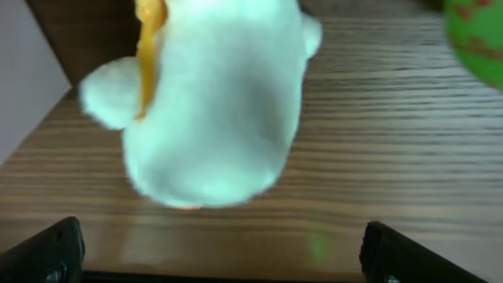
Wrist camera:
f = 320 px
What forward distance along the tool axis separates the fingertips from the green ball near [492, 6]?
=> 0.026 m
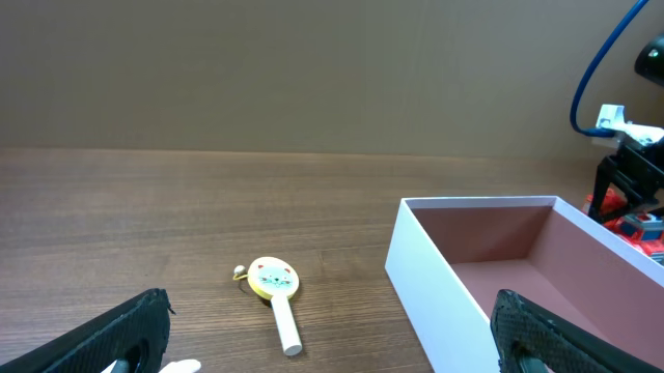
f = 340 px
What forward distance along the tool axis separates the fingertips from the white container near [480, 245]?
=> 0.242 m
